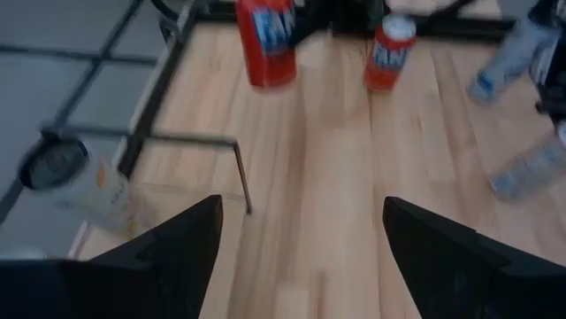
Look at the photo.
[request] Give me the depth of the red can located at (x=266, y=16). Answer in centimeters. No need to be exact. Use a full sentence.
[reply] The z-distance from the camera to the red can located at (x=266, y=16) is 31 cm.
[request] In the wrist view, how should the gripper be shifted to sit in line with the red can located at (x=266, y=16) (centimeters)? No need to be exact. Use a full sentence.
[reply] In the wrist camera view, aligning the jaws with the red can located at (x=266, y=16) takes a move of 3 cm left and 10 cm up.
